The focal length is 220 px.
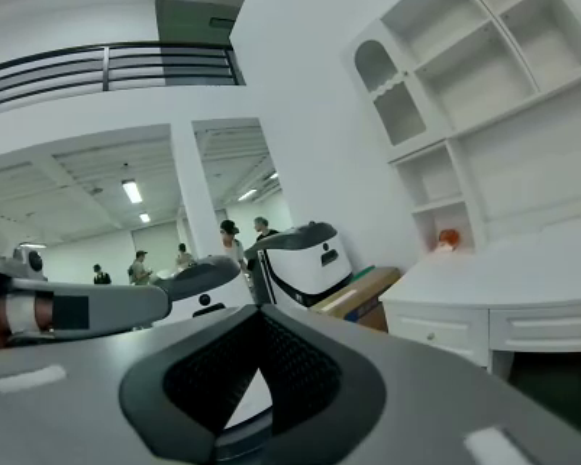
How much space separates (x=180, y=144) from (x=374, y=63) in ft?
5.222

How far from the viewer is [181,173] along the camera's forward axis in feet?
5.423

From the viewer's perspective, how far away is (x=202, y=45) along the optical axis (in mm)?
1920

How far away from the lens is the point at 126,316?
0.105m

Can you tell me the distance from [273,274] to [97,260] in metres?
5.104

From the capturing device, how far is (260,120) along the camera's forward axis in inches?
81.47

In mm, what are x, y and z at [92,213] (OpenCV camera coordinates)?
(-3776, -248, 3232)

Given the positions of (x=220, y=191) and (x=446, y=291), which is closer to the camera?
(x=446, y=291)

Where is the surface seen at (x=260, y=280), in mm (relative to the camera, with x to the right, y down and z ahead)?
(-213, 344, 1556)

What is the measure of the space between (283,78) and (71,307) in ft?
6.703

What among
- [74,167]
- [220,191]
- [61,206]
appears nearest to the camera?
[74,167]

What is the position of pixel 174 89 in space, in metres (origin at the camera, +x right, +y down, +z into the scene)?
(-1.070, -1.326, 1.607)

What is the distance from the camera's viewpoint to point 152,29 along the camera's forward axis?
67.59 inches

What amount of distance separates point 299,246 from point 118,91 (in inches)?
78.68

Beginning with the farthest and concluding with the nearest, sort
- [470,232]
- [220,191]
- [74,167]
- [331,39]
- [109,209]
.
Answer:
[220,191] > [109,209] > [74,167] > [331,39] > [470,232]

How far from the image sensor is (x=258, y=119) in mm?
2116

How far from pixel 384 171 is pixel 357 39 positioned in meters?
0.730

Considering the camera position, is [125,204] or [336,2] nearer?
[336,2]

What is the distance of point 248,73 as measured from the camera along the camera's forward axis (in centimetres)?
195.7

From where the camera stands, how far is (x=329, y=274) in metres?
1.382

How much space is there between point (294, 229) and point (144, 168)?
2.526 m

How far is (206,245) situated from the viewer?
5.690 ft

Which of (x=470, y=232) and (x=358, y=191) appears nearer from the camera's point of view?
(x=470, y=232)
